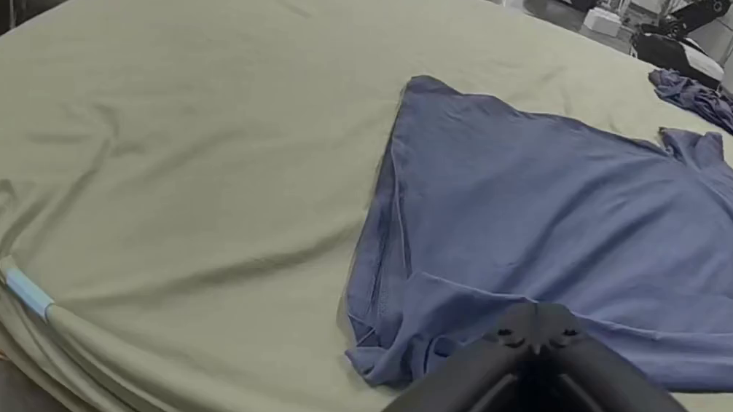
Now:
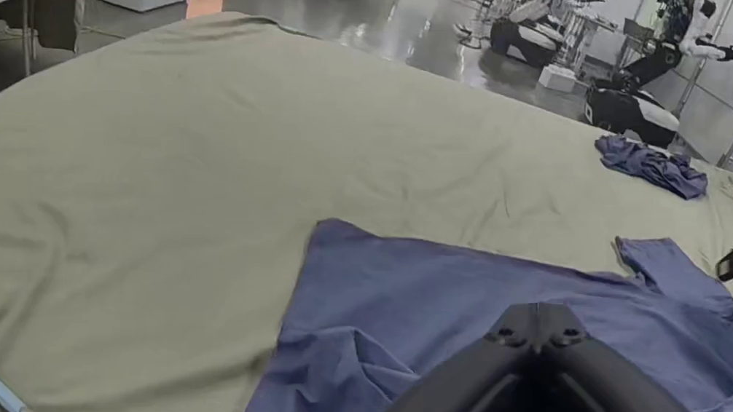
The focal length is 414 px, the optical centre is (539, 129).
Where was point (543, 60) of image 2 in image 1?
[588, 4]
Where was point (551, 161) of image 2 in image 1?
[608, 86]
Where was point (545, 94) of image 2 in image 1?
[591, 35]
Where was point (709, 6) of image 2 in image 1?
out of view
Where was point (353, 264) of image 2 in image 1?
[424, 159]
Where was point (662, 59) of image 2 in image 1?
[710, 7]
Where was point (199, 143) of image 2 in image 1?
[259, 47]
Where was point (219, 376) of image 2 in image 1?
[282, 262]
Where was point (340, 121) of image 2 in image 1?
[401, 34]
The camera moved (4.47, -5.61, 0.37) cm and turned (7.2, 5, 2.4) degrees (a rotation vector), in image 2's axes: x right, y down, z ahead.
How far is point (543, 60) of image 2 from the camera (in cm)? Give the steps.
Match in image 1: (588, 4)
Lens distortion: small
With the camera's turn undone = (588, 4) rotated by (-7.2, -5, -2.4) degrees = (547, 58)
Disparity in x = 547 - 543 = 4 px, too small to triangulate
Depth by eye ≈ 436.9 cm
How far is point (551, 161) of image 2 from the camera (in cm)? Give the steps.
Match in image 1: (608, 86)
Lens distortion: small
With the camera's turn undone = (608, 86) rotated by (-7.2, -5, -2.4) degrees = (570, 136)
Disparity in y = 136 - 161 = -25 px
Pixels from centre = 136 - 129 = 7 px
Depth = (focal length · move down - pixels from centre · move ahead) / disparity = (414 · (-5.61) - 7 · 0.37) / (-25) = (-2322.54 - 2.59) / (-25) = -2325.13 / (-25) = 93.0 cm
